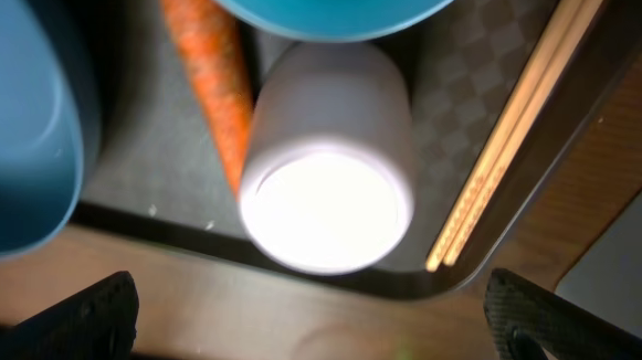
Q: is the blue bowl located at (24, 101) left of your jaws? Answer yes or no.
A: Yes.
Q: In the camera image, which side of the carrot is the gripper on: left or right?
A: Right.
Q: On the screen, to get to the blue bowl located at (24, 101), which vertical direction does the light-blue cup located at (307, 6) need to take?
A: Down.
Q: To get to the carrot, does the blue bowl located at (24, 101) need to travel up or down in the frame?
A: Up.
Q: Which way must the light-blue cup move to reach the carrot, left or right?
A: Left.
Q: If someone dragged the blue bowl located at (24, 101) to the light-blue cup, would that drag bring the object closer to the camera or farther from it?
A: Closer.
